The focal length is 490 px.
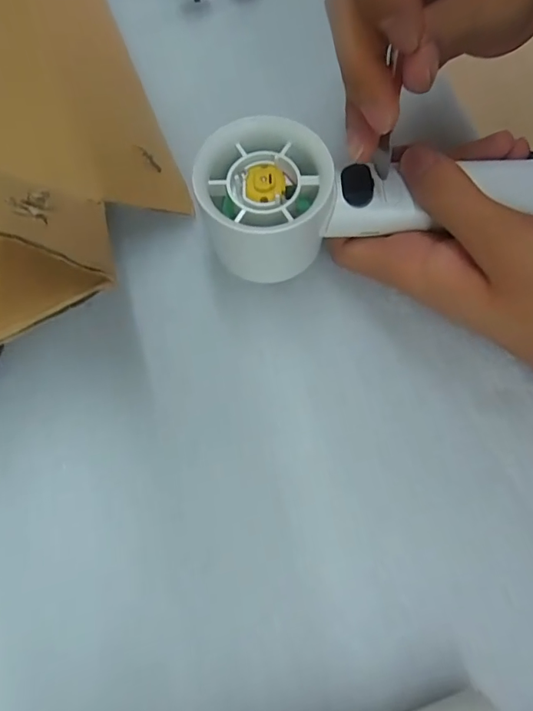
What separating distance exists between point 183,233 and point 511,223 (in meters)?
0.14

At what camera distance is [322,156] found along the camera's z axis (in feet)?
0.62

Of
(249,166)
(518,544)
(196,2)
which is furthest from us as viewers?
(196,2)

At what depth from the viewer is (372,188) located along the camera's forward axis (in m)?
0.19

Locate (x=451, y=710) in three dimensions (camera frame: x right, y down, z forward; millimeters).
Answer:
(64, 117, 198)

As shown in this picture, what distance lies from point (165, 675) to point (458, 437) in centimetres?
14.7

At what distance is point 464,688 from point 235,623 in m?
0.08

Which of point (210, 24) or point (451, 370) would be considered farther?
point (210, 24)

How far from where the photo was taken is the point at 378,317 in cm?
23.2

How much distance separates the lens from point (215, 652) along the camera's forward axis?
0.686 ft

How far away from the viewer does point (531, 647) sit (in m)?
0.21

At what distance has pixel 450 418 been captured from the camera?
230 millimetres

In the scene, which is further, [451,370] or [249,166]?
[451,370]

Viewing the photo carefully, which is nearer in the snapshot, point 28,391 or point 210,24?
point 28,391

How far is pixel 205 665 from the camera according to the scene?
8.17 inches

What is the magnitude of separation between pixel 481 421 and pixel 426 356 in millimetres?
36

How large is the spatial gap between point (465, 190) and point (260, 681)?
0.19 meters

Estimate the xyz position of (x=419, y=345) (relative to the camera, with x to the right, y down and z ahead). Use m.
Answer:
(0.073, -0.009, 0.233)

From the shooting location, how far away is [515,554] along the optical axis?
8.50 inches

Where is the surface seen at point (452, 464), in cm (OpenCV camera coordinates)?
(8.1, 4.3, 22.6)

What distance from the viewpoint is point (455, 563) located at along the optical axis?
215 millimetres

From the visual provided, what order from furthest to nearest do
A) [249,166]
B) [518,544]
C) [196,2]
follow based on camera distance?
[196,2] → [518,544] → [249,166]
